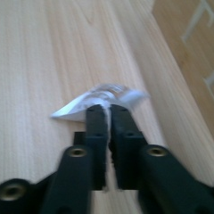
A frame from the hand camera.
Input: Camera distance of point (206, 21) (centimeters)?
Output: It's 13.7 centimeters away.
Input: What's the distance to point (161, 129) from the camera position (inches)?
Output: The depth is 5.8 inches.
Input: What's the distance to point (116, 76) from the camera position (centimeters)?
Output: Around 16.7 centimeters.
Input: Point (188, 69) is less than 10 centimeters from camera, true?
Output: nope
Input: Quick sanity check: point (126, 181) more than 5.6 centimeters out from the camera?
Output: yep
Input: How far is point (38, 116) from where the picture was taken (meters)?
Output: Maybe 0.145 meters.
